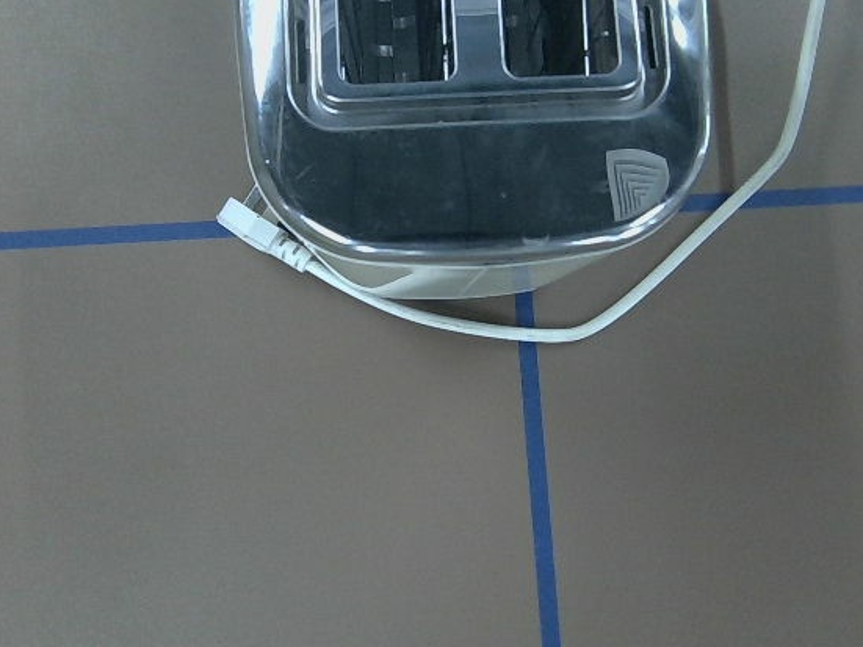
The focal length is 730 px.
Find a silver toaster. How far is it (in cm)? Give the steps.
Location: (464, 69)
Opposite edges: (243, 110), (710, 110)
Apparent span = 710 - 243 = 467 px
Physical span ~ 15.0 cm
Depth = focal length * physical span / apparent span = 730 * 15.0 / 467 = 23.4 cm
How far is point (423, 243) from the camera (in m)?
0.23
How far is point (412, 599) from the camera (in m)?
0.39
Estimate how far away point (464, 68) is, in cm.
23.1
